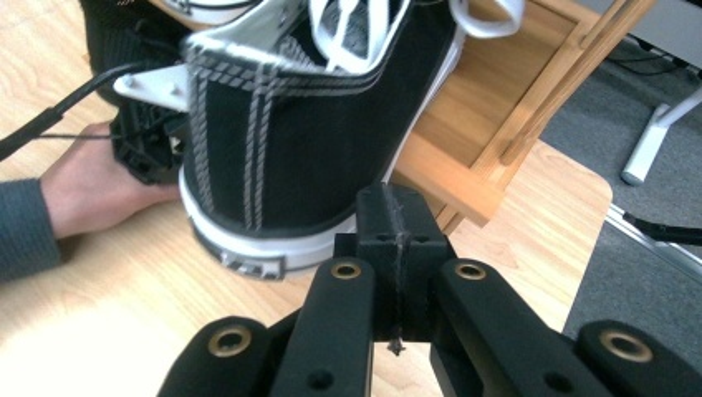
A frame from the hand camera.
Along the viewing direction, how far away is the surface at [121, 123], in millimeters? 266 mm.
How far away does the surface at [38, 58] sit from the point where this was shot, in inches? 16.9 in or so.
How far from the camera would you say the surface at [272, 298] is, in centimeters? Roughly 32.5 cm from the viewpoint.
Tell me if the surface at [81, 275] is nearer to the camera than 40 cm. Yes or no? yes
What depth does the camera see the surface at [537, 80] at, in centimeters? Estimated at 23.0 cm.
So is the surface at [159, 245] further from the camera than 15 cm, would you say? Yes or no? yes
